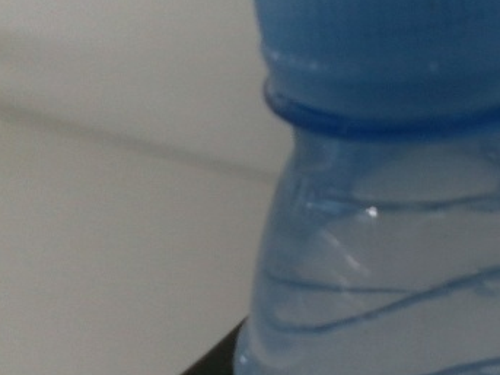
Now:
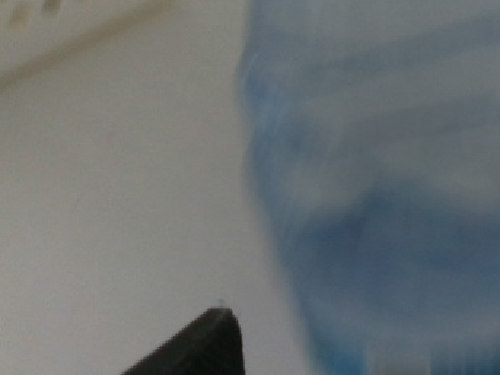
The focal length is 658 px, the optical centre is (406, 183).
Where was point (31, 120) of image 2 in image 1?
out of view
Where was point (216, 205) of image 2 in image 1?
out of view
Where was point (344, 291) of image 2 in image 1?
out of view
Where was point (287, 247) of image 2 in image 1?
out of view
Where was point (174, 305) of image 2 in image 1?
out of view
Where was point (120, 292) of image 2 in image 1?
out of view
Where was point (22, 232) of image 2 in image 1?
out of view
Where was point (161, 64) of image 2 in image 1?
out of view
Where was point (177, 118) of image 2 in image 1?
out of view
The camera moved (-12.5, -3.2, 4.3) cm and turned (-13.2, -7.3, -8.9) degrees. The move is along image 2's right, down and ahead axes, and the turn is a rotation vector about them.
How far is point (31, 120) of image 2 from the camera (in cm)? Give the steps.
Match in image 1: out of view, so can't triangulate
Depth by eye ≈ 28.6 cm
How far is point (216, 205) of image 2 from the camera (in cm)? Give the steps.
Match in image 1: out of view, so can't triangulate
Depth by eye ≈ 25.0 cm
